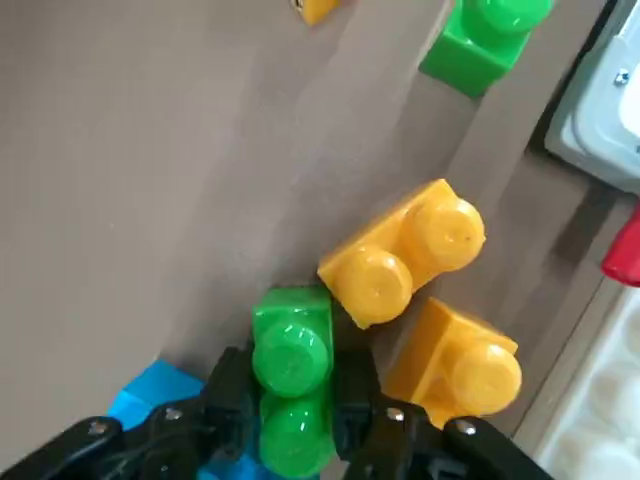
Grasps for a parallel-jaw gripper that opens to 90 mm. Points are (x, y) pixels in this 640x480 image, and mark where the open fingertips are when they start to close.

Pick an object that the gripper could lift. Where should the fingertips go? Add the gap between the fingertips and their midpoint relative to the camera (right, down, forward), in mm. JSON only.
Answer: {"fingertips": [[359, 201], [431, 298]], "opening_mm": 52, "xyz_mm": [31, 3, 165]}

